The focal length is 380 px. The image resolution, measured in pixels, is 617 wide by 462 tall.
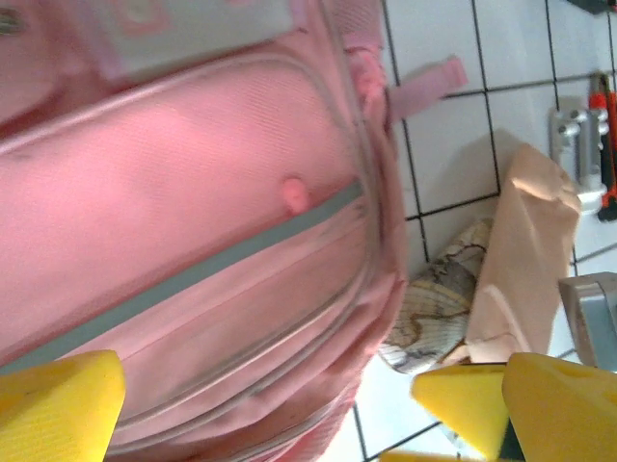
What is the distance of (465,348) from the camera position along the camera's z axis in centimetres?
31.1

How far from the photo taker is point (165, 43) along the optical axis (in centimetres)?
20.1

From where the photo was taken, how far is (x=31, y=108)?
181 millimetres

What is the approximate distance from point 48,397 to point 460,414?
22.8 cm

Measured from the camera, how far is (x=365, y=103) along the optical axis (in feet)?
0.780

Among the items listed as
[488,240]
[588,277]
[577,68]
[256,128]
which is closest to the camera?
[588,277]

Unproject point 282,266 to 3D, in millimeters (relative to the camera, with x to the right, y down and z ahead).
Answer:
(-13, 18, 214)

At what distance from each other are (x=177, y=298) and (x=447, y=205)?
25.9 centimetres

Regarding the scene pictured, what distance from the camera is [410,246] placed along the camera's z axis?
0.339m

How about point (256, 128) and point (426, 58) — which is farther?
point (426, 58)

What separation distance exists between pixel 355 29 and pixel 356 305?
0.175m

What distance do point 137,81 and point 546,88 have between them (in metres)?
0.398

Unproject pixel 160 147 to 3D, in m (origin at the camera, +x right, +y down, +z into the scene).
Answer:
(-0.075, -0.044, 0.196)

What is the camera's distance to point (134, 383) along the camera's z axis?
0.193 m

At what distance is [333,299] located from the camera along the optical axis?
8.92 inches

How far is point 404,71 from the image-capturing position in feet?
1.074

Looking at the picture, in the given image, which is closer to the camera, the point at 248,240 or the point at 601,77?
the point at 248,240

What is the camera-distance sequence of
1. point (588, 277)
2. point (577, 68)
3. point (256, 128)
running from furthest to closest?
point (577, 68)
point (256, 128)
point (588, 277)

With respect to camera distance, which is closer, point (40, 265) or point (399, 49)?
point (40, 265)

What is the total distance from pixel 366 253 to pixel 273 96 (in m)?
0.107

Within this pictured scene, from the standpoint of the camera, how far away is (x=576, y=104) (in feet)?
1.354

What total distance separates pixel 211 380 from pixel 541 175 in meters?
0.332

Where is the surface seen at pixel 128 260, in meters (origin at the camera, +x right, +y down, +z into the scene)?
(-0.087, 0.013, 0.186)
